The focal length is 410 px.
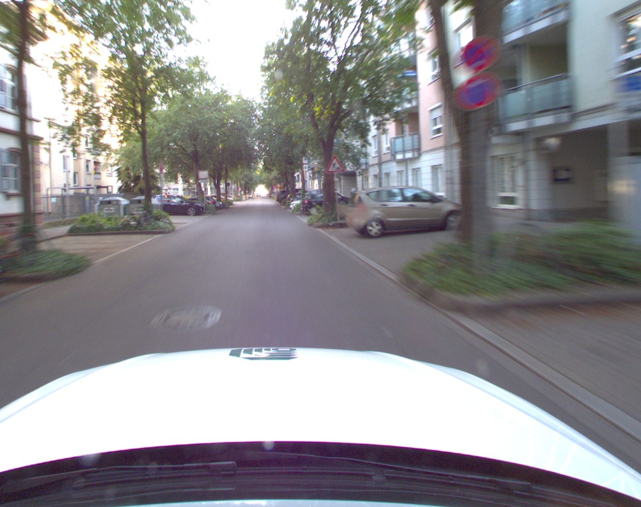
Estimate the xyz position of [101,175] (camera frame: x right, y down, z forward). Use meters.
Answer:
(-26.29, -9.08, 44.77)

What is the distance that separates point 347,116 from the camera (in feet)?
55.9

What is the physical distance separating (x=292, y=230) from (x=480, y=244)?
36.9 feet

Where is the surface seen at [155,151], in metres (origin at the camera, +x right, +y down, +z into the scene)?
(-11.70, -7.07, 26.82)

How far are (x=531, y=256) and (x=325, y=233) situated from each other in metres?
10.1

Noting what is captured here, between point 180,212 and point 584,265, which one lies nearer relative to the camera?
point 584,265

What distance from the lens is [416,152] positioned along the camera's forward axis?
23323 millimetres

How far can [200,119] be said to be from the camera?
1085 inches

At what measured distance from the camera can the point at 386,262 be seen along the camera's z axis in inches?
362

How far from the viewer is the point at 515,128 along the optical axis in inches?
545

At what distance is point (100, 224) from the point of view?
55.5 ft

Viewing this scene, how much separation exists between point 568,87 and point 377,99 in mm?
7313

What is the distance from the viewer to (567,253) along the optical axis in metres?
6.06

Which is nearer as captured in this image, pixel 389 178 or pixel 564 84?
pixel 564 84

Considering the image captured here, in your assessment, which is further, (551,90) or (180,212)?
(180,212)

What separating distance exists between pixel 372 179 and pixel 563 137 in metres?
19.7

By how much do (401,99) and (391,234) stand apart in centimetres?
656

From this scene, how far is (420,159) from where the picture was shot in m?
23.9

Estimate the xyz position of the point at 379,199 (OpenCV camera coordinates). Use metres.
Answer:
(1.77, -1.77, 13.47)

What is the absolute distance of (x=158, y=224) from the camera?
57.2 feet

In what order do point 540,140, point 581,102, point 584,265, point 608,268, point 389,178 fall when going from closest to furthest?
point 608,268, point 584,265, point 581,102, point 540,140, point 389,178

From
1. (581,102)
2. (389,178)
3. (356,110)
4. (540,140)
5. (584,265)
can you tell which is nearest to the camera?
(584,265)

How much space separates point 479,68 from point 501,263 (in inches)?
100
